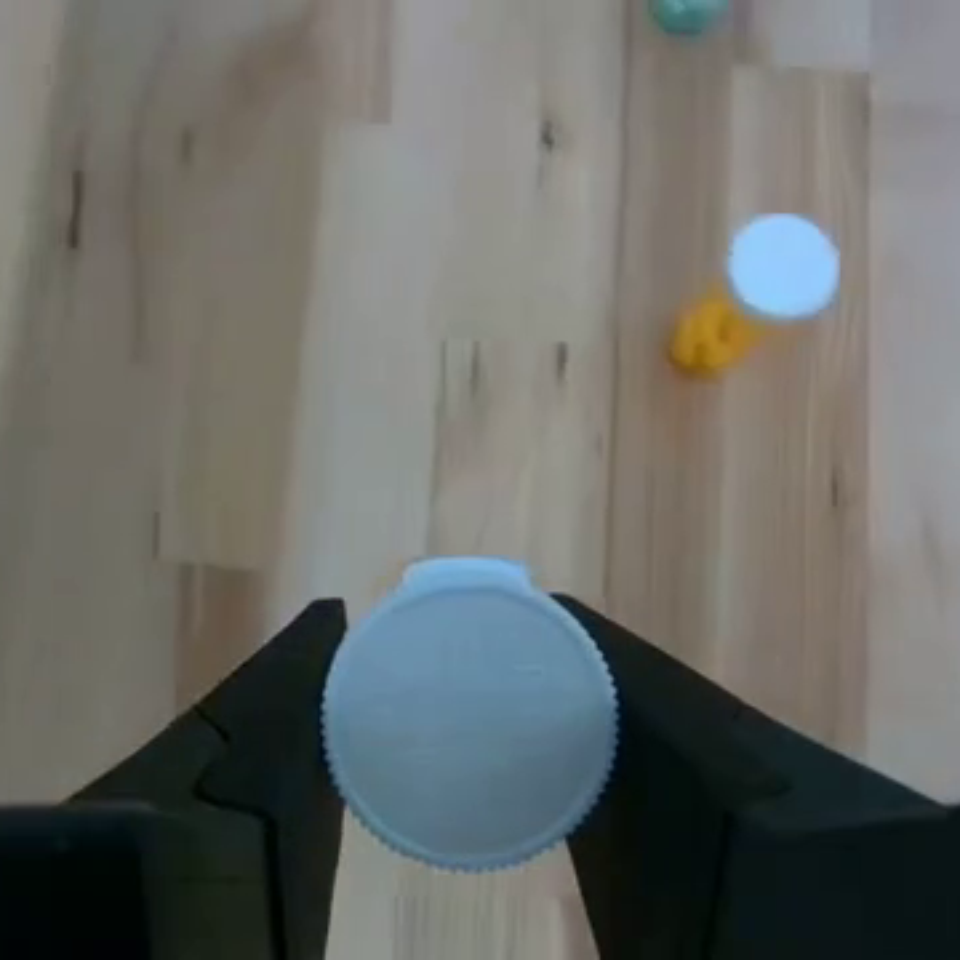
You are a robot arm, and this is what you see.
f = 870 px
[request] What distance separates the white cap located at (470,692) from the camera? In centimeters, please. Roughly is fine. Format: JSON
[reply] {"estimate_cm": 8}
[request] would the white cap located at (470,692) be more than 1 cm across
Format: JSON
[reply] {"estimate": true}
